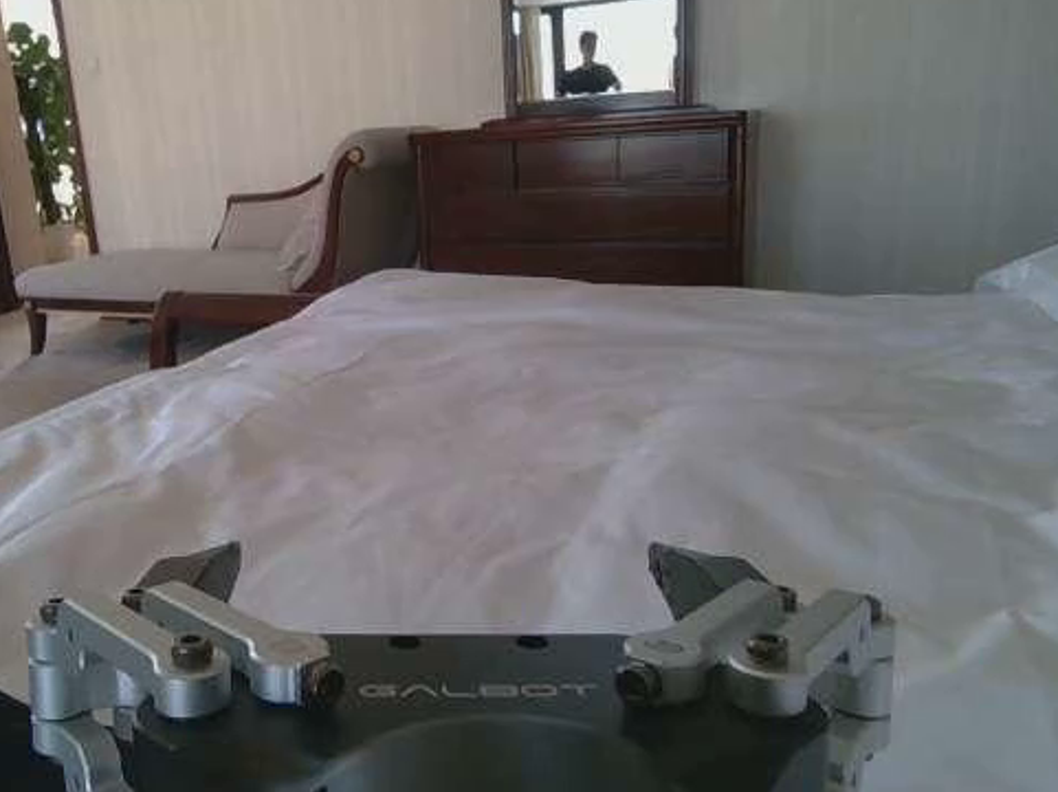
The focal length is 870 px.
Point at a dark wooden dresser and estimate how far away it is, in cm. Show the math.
Pixel: (608, 196)
Opposite edges: (421, 196), (746, 196)
Apparent size = 746 − 421 = 325 px
Physical size ≈ 112.0 cm
Depth = focal length × physical size / apparent size = 870 × 112.0 / 325 = 299.8 cm
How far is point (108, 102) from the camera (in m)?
4.348
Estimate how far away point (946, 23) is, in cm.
273.6
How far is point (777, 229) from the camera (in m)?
3.117
